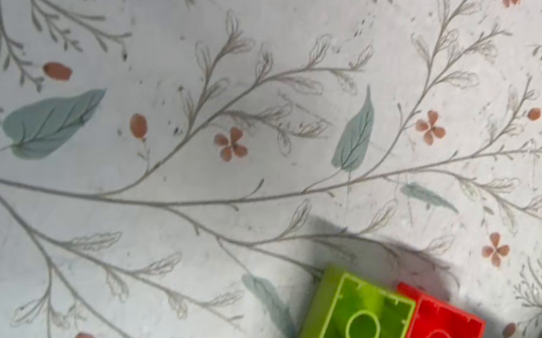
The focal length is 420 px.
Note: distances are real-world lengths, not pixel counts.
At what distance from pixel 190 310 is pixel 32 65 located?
9.6 cm

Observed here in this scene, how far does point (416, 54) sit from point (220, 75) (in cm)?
8.5

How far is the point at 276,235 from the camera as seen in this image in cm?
16.9

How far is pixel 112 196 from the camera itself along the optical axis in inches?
6.30

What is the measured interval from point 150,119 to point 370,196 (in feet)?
0.297

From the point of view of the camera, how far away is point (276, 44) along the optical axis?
0.168m

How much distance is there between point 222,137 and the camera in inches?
6.50

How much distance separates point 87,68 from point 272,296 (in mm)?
103

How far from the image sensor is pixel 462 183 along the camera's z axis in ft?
0.594

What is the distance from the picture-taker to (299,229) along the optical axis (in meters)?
0.170

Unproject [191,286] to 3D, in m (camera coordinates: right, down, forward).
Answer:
(-0.027, 0.040, 0.164)

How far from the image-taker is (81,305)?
6.28 inches

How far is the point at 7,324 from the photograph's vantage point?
156 millimetres

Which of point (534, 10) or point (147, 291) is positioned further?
point (534, 10)

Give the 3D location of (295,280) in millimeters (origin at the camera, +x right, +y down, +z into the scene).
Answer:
(11, 41, 170)

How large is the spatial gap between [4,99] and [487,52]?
0.632 ft

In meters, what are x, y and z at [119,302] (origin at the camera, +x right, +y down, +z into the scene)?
(-0.051, 0.043, 0.161)

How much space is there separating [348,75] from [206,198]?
7.3cm

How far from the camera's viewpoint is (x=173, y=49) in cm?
16.2

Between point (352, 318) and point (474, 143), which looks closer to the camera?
point (352, 318)
